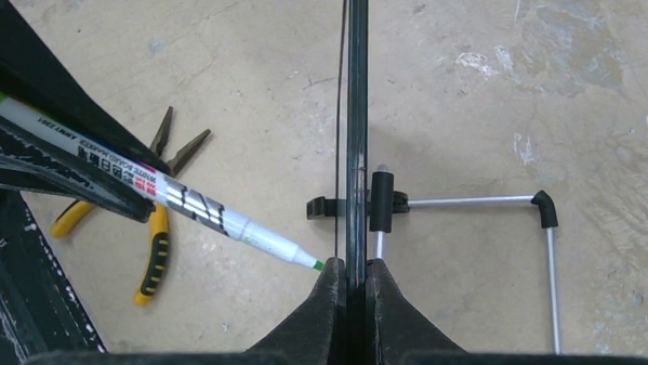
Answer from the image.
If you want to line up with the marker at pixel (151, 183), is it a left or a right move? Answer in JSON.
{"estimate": "left"}

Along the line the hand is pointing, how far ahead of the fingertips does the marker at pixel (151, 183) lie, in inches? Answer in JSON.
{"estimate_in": 1.6}

